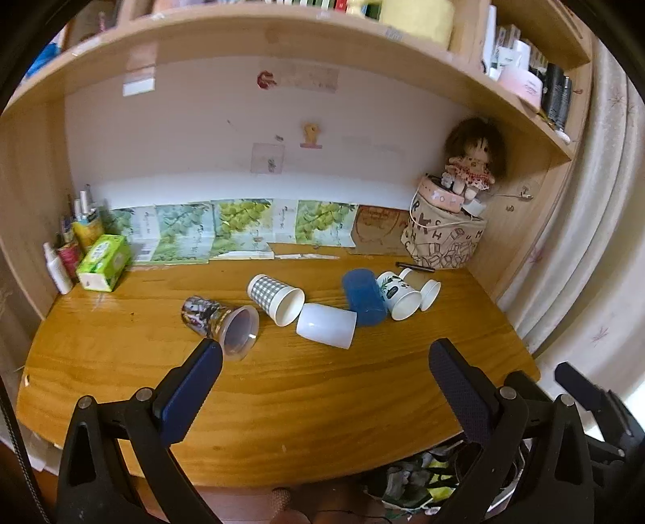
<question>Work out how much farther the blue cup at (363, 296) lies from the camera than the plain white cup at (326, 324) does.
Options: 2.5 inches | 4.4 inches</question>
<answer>2.5 inches</answer>
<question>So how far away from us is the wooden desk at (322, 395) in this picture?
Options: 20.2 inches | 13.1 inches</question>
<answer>13.1 inches</answer>
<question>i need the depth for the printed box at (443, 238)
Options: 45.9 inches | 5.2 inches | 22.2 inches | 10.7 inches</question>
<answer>22.2 inches</answer>
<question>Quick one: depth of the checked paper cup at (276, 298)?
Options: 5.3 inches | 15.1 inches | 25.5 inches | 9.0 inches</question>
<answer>15.1 inches</answer>
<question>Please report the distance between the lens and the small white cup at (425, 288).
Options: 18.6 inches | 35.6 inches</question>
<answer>18.6 inches</answer>
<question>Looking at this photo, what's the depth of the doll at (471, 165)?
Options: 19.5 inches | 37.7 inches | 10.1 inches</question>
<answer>19.5 inches</answer>
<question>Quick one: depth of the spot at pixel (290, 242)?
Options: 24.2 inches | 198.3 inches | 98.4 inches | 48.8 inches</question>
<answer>24.2 inches</answer>
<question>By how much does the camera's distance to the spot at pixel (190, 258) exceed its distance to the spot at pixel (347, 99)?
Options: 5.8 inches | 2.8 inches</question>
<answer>2.8 inches</answer>
